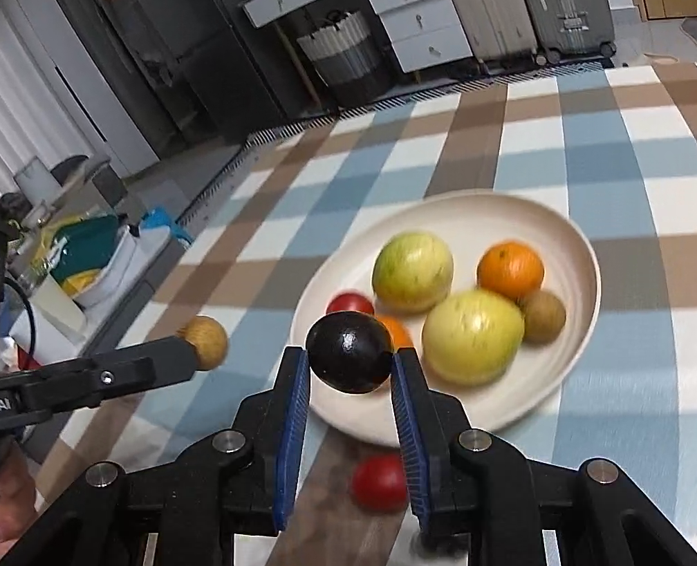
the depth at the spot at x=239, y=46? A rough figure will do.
About 2.13m from the camera.
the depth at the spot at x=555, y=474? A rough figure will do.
About 0.07m from the camera.
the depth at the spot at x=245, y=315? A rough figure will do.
About 0.40m from the camera.
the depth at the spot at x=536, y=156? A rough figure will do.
About 0.38m from the camera.
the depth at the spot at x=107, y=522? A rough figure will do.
About 0.06m from the camera.
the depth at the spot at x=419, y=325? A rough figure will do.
About 0.30m from the camera.
